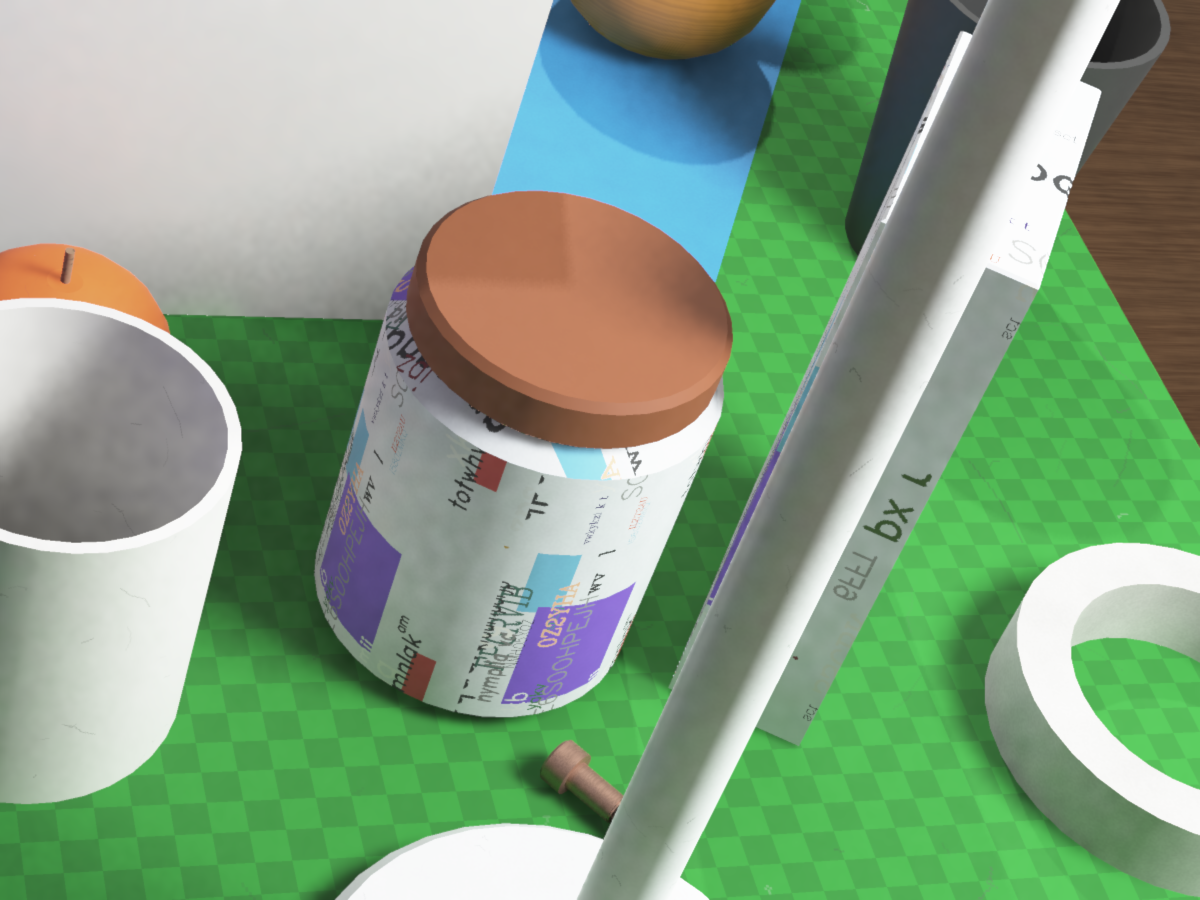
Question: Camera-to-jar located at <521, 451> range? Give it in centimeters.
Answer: Approximately 57.3 centimeters.

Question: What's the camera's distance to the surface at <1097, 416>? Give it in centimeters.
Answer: Maybe 80.1 centimeters.

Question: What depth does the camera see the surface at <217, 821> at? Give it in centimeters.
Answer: I'd say 59.6 centimeters.

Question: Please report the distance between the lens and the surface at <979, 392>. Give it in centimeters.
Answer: I'd estimate 57.5 centimeters.

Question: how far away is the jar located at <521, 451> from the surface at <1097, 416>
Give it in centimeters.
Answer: Straight line: 29.0 centimeters.

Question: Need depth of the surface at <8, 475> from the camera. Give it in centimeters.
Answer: 61.2 centimeters.

